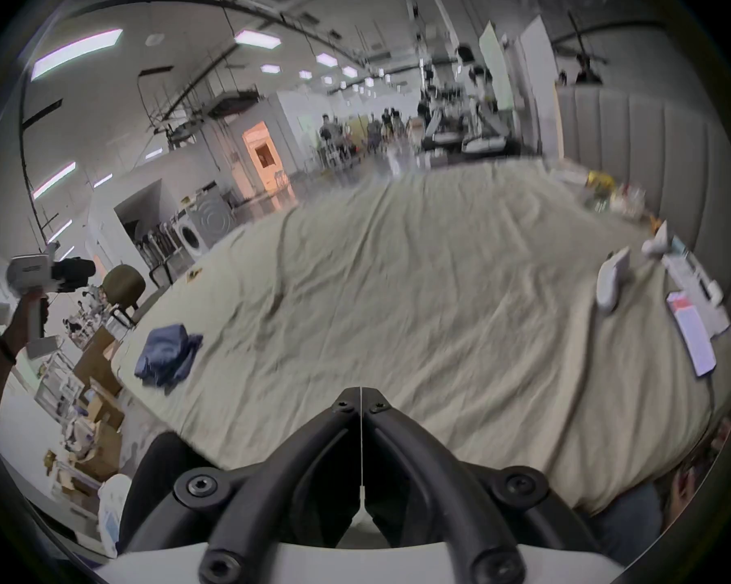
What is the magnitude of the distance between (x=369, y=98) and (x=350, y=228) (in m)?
6.886

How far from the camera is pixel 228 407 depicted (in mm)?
284

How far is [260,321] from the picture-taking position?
0.426 m

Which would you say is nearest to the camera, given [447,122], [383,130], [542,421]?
[542,421]

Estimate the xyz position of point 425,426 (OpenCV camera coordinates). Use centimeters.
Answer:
(6.3, 13.9, 20.9)

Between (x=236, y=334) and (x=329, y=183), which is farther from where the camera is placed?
(x=329, y=183)

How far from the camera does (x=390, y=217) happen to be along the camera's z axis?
0.616 metres

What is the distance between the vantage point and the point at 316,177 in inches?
216.81

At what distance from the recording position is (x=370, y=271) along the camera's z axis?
1.465 ft

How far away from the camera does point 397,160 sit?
413.2 cm

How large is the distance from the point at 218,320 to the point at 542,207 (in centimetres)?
84.3

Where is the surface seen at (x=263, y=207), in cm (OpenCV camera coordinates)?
(-244.9, -202.9, 495.6)

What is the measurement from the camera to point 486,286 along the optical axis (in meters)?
0.323

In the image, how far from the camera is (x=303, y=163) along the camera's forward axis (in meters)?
6.271

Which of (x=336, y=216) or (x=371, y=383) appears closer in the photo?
(x=371, y=383)

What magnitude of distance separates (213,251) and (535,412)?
140.3cm

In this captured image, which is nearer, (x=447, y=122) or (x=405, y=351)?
(x=405, y=351)

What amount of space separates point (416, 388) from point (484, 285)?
191 mm

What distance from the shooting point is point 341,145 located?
529.3cm

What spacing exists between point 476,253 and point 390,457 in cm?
39.9

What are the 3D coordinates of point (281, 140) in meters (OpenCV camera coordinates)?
(-2.587, -4.723, 5.855)

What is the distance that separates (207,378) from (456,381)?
1.351 feet

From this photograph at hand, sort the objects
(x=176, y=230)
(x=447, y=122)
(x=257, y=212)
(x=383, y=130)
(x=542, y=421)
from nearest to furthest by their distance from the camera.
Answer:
(x=542, y=421), (x=176, y=230), (x=447, y=122), (x=257, y=212), (x=383, y=130)
